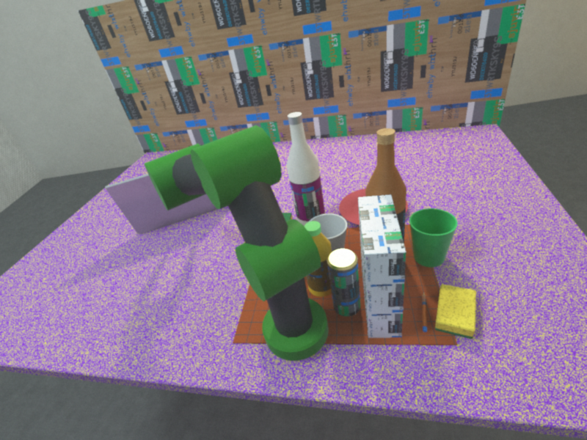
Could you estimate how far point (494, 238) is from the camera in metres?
0.738

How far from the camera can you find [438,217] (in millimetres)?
697

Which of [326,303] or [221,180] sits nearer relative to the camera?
[221,180]

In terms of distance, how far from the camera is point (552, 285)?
617mm

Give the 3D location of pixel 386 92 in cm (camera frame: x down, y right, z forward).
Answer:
(-46.2, 33.7, 119.2)

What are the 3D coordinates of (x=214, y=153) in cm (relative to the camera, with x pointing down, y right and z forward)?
(-8.8, -10.4, 43.3)

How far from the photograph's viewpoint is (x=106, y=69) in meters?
1.327

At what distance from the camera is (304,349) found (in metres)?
0.557

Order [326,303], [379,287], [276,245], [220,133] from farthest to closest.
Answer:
1. [220,133]
2. [326,303]
3. [379,287]
4. [276,245]

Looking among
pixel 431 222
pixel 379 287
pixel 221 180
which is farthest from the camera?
pixel 431 222

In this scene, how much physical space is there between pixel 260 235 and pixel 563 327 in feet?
1.738

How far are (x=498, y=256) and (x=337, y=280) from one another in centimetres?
37.8

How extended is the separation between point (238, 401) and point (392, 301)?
123.2cm

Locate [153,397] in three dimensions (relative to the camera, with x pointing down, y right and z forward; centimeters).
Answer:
(83.7, -66.0, 155.0)

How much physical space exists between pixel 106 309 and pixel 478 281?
81.0 centimetres

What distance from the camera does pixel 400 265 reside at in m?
0.476

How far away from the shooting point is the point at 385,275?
491 millimetres

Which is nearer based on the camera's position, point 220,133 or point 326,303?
point 326,303

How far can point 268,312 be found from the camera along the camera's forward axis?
0.628 m

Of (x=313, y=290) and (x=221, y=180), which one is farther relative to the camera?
(x=313, y=290)

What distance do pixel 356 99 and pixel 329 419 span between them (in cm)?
128.0

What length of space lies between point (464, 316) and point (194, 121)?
4.092 feet

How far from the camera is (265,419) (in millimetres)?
1391
